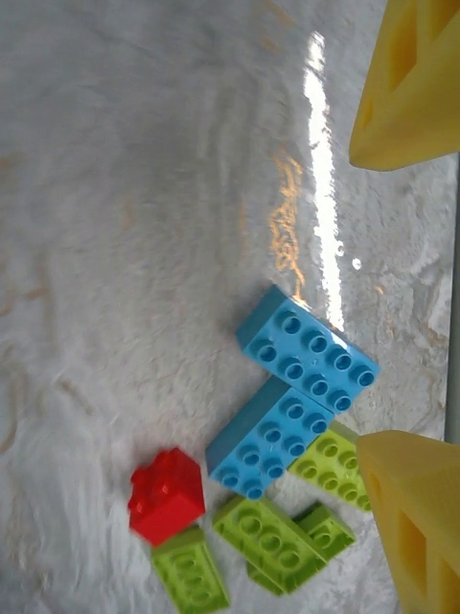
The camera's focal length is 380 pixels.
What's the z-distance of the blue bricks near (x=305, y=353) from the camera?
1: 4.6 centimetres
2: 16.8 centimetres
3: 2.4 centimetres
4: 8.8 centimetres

2

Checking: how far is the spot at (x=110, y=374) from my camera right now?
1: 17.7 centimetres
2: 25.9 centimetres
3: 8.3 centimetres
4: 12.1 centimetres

1

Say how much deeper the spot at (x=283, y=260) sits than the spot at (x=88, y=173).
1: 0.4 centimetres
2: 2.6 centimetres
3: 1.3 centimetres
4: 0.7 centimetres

2

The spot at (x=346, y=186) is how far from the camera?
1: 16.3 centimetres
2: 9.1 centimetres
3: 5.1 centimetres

1

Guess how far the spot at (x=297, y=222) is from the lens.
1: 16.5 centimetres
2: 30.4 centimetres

1

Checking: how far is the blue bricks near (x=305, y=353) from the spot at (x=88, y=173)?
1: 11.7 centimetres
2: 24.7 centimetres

1

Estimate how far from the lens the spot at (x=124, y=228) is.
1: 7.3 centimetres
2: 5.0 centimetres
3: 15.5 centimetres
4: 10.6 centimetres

3

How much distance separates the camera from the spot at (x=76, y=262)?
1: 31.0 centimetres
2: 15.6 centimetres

2

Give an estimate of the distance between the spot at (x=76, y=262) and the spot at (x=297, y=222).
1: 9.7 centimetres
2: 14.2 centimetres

1

